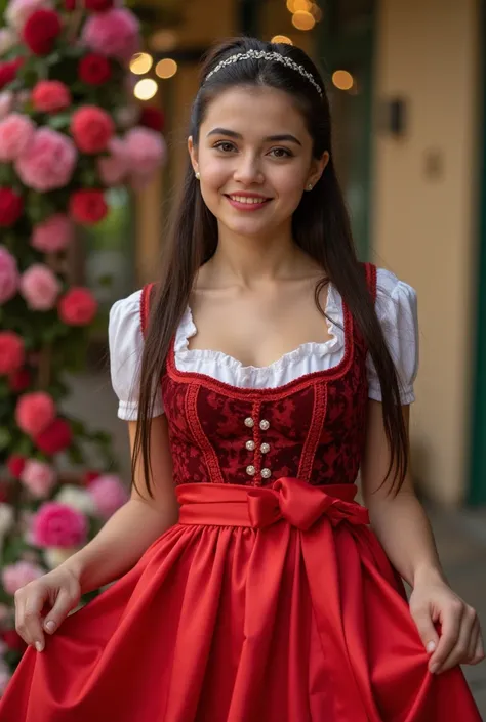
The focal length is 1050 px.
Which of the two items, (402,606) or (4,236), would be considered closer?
(402,606)

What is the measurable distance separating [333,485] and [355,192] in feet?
15.0

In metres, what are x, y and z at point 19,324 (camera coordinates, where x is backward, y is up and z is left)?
(-3.15, 0.11, 0.67)

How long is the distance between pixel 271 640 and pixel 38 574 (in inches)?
59.9

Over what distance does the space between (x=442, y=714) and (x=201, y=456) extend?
58 cm

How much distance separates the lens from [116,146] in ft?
9.99

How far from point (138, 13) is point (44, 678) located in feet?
13.8

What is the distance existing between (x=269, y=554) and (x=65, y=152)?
5.20 feet

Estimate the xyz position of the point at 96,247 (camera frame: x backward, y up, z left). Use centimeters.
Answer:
(-1229, 133, 171)

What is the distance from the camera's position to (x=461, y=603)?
1.60m

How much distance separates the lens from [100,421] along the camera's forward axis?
8539mm

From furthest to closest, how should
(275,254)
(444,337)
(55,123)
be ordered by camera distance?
(444,337) > (55,123) > (275,254)

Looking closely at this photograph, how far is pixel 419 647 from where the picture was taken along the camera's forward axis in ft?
5.30

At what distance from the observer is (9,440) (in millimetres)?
3205

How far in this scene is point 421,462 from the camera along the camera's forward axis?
5.40 meters

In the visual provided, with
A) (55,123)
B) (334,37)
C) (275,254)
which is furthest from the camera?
(334,37)

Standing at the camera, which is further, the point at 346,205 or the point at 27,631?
the point at 346,205

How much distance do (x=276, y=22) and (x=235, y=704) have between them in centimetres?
593

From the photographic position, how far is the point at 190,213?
2041mm

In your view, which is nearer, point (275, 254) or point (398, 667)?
point (398, 667)

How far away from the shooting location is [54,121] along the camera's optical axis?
2.99 metres

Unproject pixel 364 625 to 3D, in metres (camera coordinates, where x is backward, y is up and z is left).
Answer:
(-1.68, -0.42, -0.19)

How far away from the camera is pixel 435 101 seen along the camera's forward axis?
201 inches
